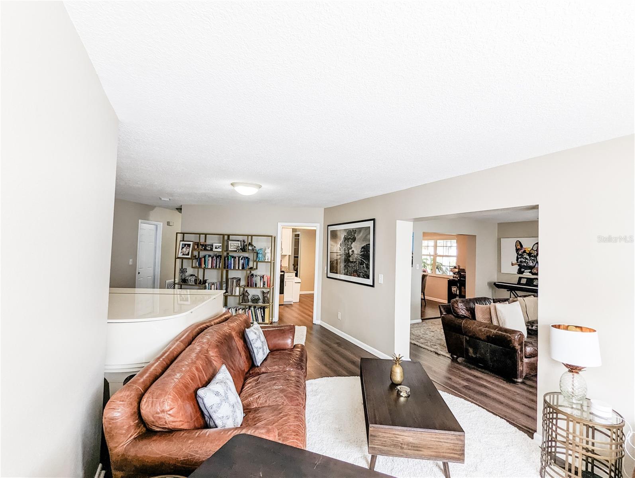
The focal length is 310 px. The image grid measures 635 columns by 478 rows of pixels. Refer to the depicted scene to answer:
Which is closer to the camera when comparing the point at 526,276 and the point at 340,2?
the point at 340,2

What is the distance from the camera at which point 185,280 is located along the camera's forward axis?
5953mm

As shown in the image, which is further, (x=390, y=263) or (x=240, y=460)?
(x=390, y=263)

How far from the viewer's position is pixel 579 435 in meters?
1.96

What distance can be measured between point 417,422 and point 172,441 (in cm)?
151

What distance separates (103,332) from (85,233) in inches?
29.2

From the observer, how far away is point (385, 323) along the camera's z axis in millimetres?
4457

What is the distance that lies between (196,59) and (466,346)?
4.55 m

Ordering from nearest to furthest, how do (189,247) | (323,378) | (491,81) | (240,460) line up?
(240,460), (491,81), (323,378), (189,247)

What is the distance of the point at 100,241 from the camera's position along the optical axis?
1.67 metres

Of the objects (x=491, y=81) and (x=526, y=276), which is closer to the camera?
(x=491, y=81)

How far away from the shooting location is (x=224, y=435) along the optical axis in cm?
154

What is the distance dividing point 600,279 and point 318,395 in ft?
8.66

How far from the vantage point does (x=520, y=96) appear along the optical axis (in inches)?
62.9

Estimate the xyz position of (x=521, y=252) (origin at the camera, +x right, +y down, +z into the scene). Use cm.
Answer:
(464, 30, 696)

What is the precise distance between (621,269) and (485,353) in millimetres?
2376

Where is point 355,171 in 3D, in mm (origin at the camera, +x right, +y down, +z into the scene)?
(398, -718, 3232)

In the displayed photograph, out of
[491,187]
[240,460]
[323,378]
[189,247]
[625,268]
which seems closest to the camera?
[240,460]

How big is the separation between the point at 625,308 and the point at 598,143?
117 centimetres

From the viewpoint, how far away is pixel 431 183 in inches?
145

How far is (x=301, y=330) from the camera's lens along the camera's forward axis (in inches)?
229

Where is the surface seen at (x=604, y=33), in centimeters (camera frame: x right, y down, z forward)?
(106, -76, 113)

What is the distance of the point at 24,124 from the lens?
88 centimetres
